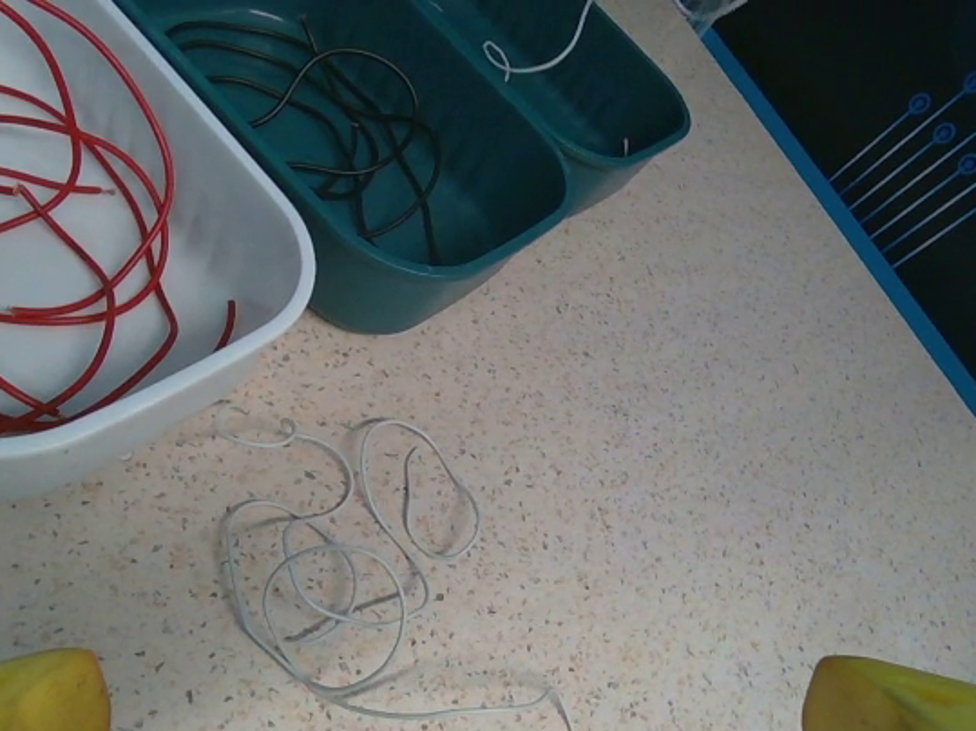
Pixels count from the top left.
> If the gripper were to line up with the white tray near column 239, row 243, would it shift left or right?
left
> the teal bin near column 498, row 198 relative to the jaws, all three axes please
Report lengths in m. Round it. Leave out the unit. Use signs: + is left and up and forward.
(-0.02, 0.01, 0.35)
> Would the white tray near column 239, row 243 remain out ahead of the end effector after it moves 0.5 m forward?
Nope
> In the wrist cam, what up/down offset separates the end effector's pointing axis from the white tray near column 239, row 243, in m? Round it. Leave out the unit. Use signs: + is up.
0.01
